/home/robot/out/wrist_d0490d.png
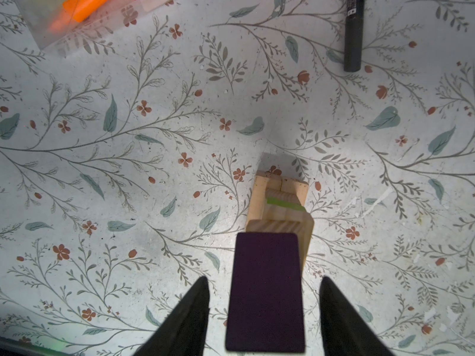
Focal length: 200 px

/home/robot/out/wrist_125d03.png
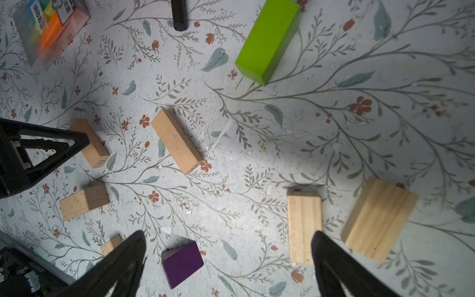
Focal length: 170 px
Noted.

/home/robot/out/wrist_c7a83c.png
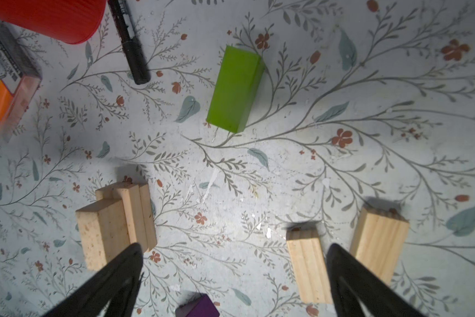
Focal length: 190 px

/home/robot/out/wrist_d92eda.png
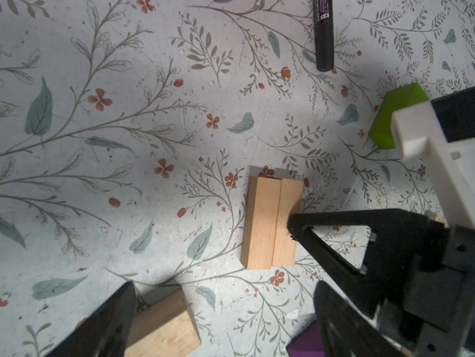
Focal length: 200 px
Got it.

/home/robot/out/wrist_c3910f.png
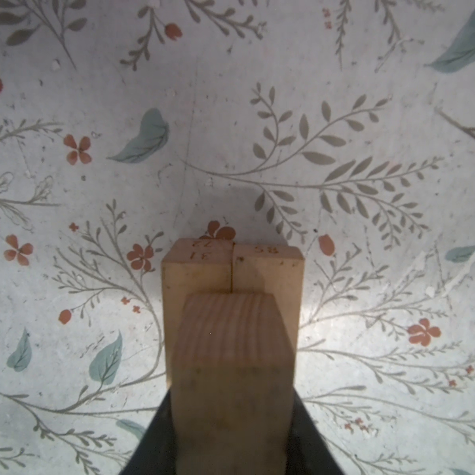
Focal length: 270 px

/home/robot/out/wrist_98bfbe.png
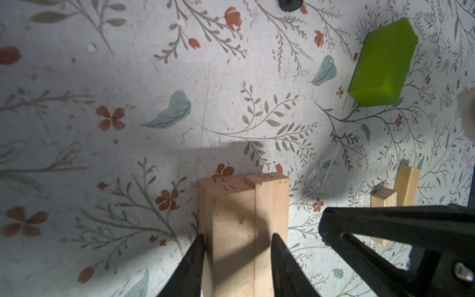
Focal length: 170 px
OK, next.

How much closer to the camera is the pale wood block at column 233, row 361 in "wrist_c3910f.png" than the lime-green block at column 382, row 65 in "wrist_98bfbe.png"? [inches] 3.2 inches
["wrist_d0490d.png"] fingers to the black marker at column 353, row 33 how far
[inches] about 7.9 inches
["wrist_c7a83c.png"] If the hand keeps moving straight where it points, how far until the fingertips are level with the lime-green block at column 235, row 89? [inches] about 3.7 inches
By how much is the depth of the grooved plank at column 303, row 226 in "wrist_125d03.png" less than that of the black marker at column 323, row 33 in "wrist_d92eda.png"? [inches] 1.6 inches
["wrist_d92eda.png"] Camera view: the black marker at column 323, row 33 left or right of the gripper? right
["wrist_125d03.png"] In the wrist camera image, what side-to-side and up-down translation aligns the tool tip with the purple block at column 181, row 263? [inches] left 2.1 inches, then down 4.6 inches
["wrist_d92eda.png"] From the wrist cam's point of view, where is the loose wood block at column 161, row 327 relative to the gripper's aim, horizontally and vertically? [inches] left 1.6 inches, then down 2.2 inches
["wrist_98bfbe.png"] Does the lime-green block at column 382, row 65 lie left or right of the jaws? right
